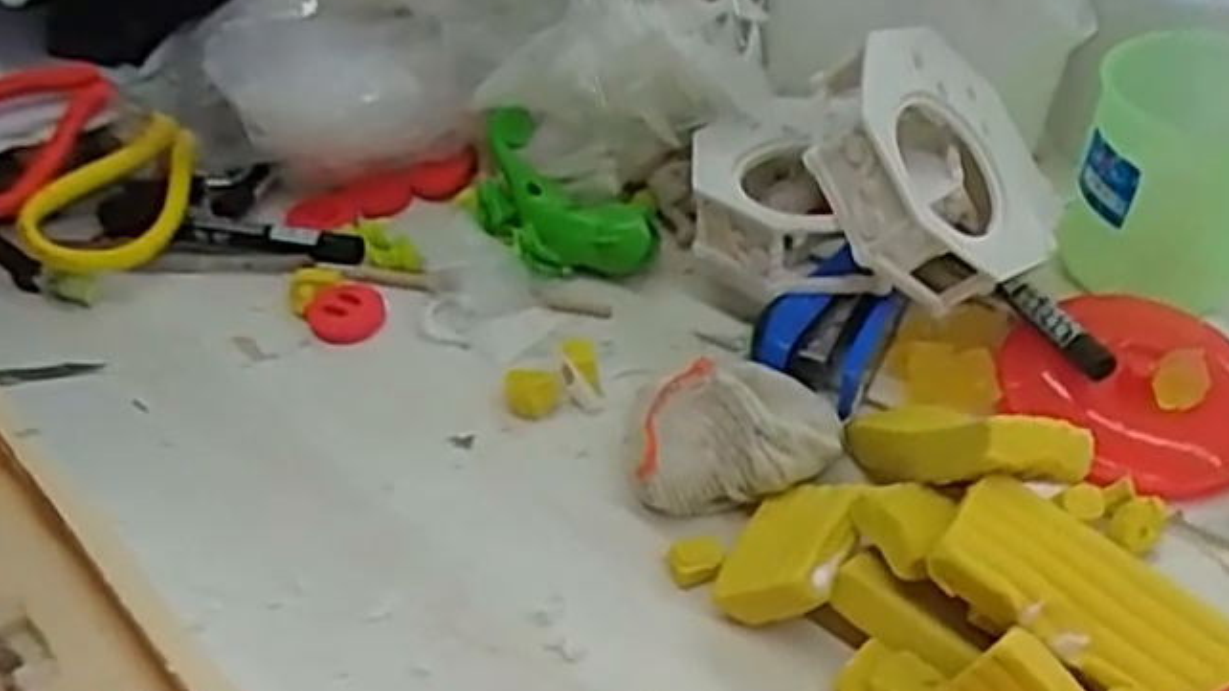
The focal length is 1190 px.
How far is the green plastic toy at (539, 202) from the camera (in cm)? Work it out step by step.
Edges: (484, 124), (657, 254)
Physical span ≈ 10.5 cm
Apparent span = √((657 - 484)² + (254 - 124)²) = 216 px
Depth = focal length · physical span / apparent span = 1190 · 10.5 / 216 = 57.8 cm
